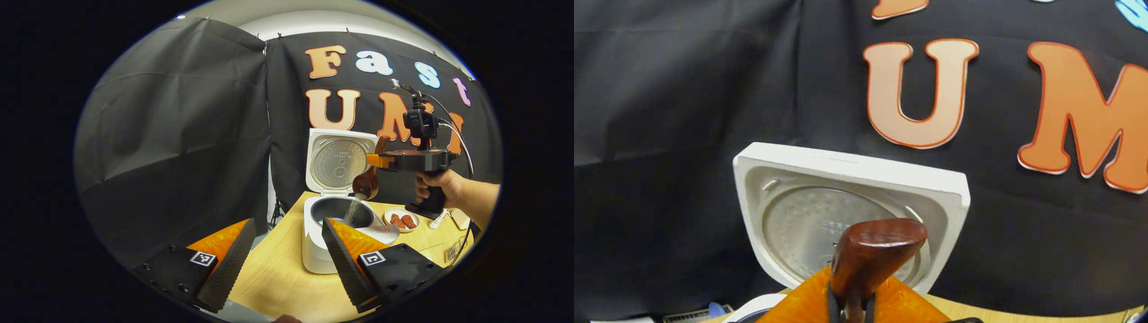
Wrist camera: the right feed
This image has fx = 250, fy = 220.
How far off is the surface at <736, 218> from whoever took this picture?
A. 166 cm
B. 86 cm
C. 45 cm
B.
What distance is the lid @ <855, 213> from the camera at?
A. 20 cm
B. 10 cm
A.
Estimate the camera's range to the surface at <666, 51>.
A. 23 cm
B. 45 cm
B.
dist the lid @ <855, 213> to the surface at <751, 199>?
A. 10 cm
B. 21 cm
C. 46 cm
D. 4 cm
A.
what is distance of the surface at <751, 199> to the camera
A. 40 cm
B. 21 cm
B.
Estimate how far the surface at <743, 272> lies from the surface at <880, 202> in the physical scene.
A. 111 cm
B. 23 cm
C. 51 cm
A.
